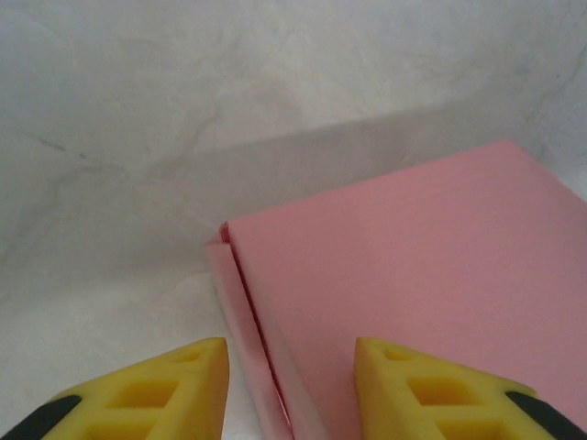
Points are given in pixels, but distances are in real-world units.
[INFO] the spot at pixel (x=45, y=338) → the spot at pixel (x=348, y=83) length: 18.0 cm
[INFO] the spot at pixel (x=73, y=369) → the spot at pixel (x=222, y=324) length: 5.9 cm
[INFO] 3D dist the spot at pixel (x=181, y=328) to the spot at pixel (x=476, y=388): 11.9 cm
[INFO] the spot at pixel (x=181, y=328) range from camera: 15.2 cm
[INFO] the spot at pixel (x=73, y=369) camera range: 13.8 cm
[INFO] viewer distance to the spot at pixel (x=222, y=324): 15.8 cm
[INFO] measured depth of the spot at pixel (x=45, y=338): 13.6 cm
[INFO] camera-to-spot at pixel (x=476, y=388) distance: 6.5 cm
